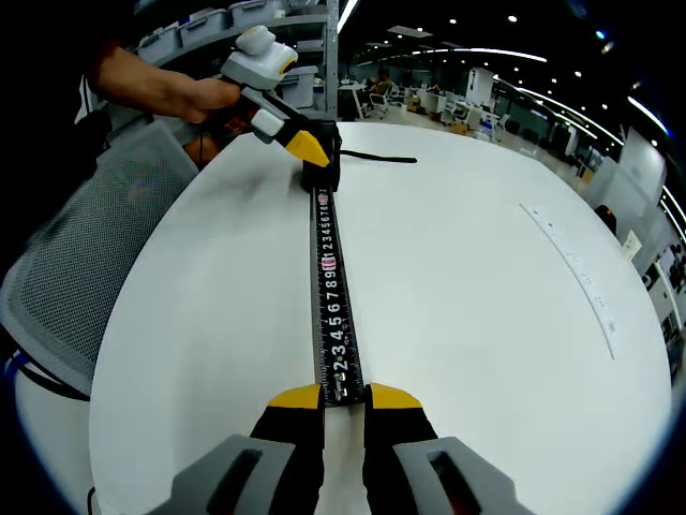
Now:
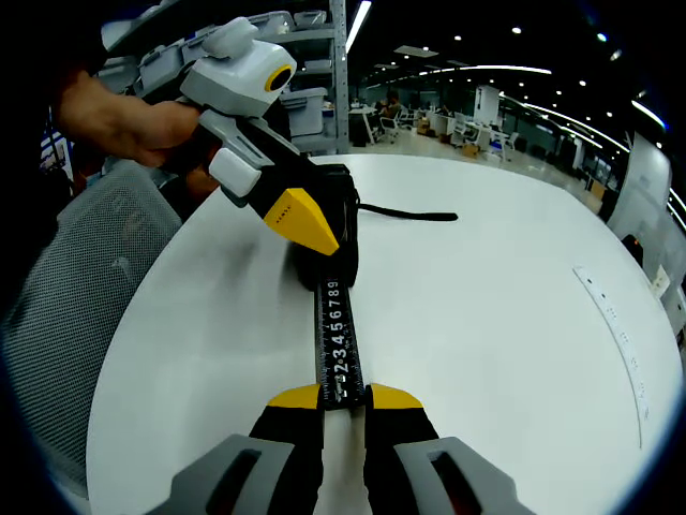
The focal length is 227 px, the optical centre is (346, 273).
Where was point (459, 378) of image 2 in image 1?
[405, 239]
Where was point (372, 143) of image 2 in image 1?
[361, 118]
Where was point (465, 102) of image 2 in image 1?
[458, 83]
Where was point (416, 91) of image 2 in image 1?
[408, 70]
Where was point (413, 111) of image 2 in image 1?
[404, 88]
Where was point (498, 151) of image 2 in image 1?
[489, 131]
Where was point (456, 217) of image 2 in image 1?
[416, 162]
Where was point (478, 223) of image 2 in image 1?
[435, 167]
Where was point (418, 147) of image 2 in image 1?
[407, 123]
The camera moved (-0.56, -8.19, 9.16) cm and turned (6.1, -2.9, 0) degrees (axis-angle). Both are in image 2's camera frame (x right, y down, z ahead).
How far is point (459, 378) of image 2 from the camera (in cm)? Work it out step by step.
Match in image 1: (405, 239)
Lens distortion: too large to triangulate
Depth ≈ 12.9 cm
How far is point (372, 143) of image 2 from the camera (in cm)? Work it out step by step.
Match in image 1: (361, 118)
Lens distortion: too large to triangulate
Depth ≈ 357.5 cm
